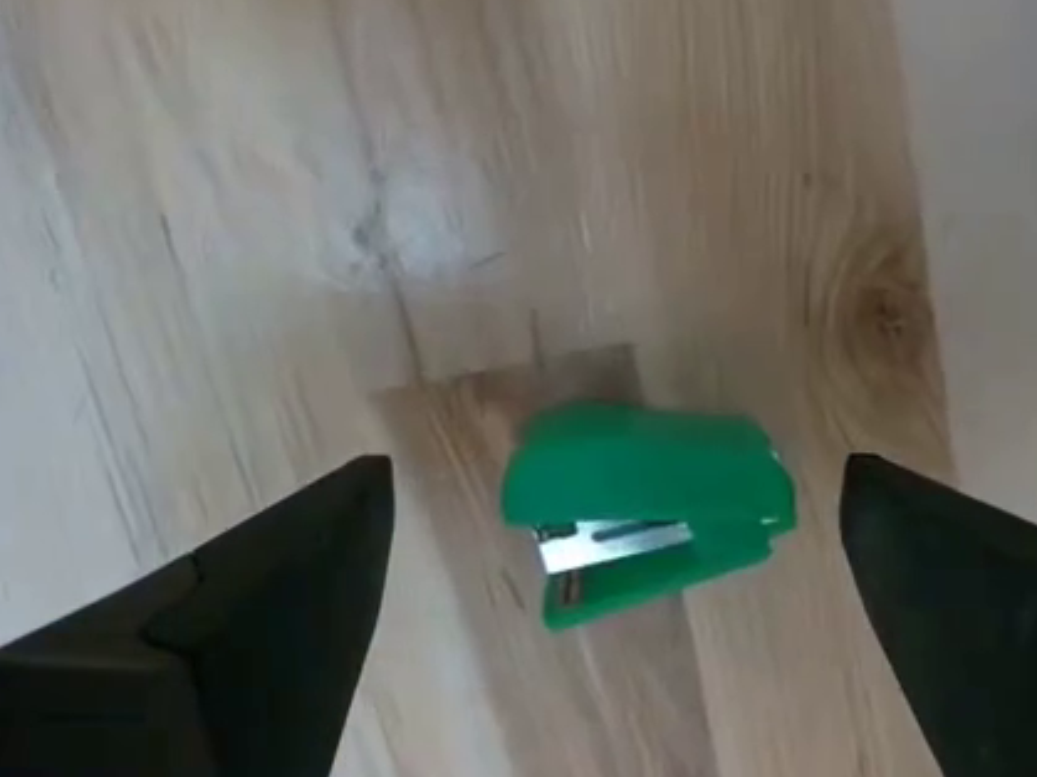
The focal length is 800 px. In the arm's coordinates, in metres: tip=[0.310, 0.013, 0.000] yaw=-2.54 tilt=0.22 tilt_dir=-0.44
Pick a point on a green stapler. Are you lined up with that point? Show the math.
Green stapler: at (647, 491)
Where the gripper would land: (623, 488)
Error right in the image ≈ 0.003 m
Error up in the image ≈ 0.001 m
Image right, in the arm's axes = (cos(yaw), sin(yaw)) = (cos(-2.54), sin(-2.54)) = (-0.824, -0.566)
Image up, in the arm's axes = (-sin(yaw), cos(yaw)) = (0.566, -0.824)
Move = error right × image right + error up × image up = 0.003 × (-0.824, -0.566) + 0.001 × (0.566, -0.824) = (-0.002, -0.003) m
Target = tip + move = (0.310, 0.013) + (-0.002, -0.003) = (0.308, 0.010) m
Length of the move = √((-0.002)² + (-0.003)²) = 0.004 m
Lined up (within 0.02 m)? 0.004 < 0.02, so yes
